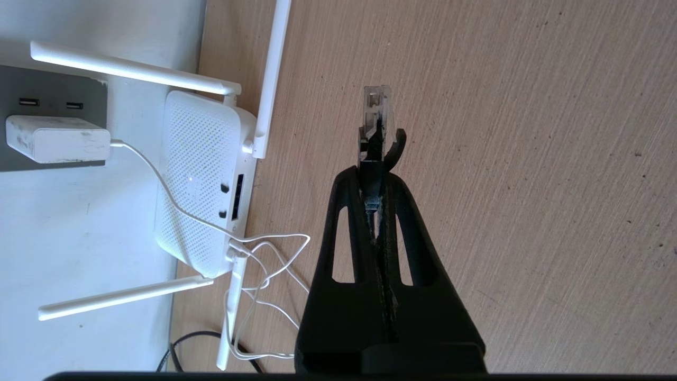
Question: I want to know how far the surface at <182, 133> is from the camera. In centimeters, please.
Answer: 38.1 cm

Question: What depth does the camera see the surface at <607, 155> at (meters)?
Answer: 0.233 m

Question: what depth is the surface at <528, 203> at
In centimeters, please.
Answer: 26.2 cm

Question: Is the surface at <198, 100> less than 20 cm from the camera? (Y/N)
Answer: N

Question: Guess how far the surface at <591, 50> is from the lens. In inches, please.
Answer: 8.8 in

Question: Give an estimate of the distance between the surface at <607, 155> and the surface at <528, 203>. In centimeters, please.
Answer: 5.9 cm

